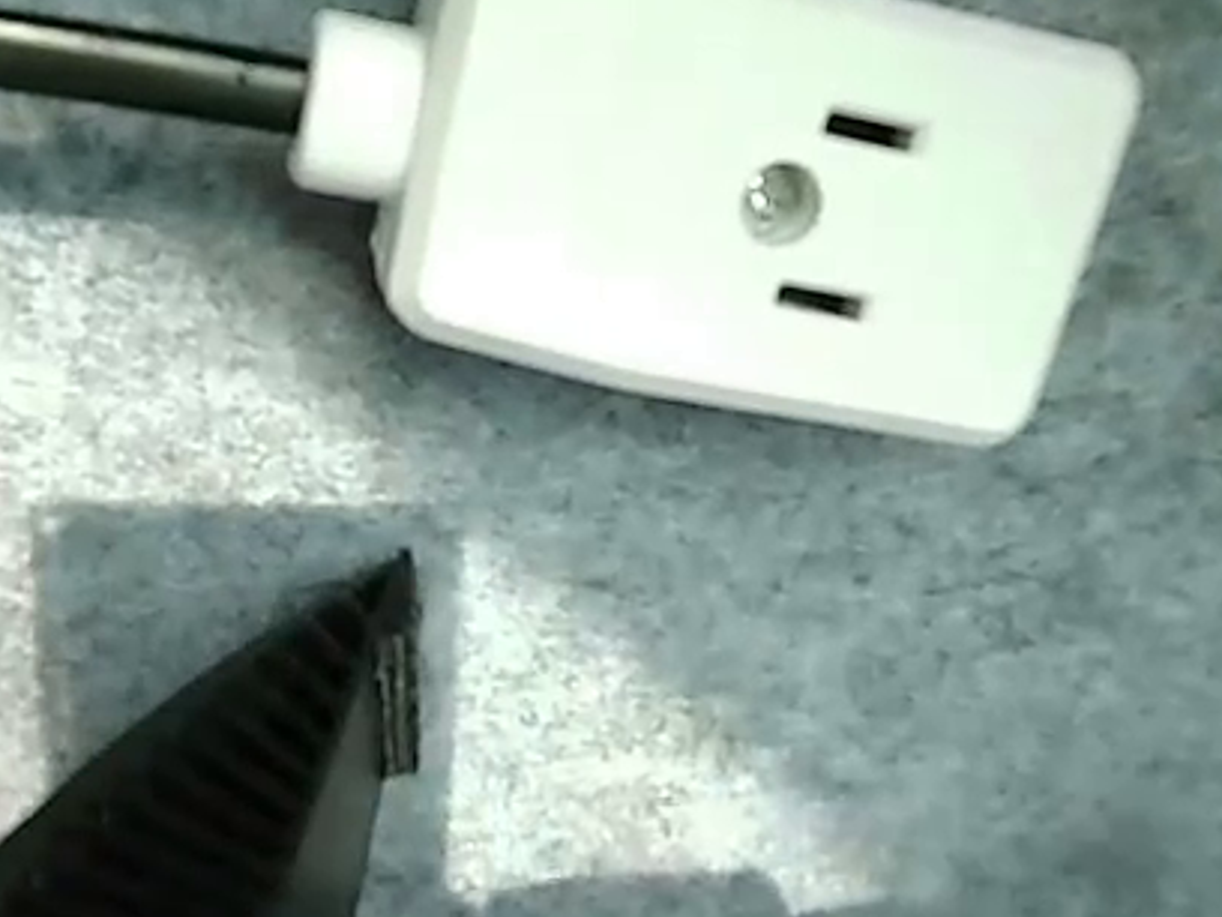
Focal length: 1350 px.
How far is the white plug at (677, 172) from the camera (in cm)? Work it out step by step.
True span ≈ 5.5 cm
Edge pixels: (310, 91), (1082, 263)
Span in the image = √((1082 − 310)² + (263 − 91)²) = 791 px
Depth = focal length × true span / span in the image = 1350 × 5.5 / 791 = 9.4 cm
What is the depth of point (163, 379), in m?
0.115
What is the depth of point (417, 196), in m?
0.088
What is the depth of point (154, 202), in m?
0.110
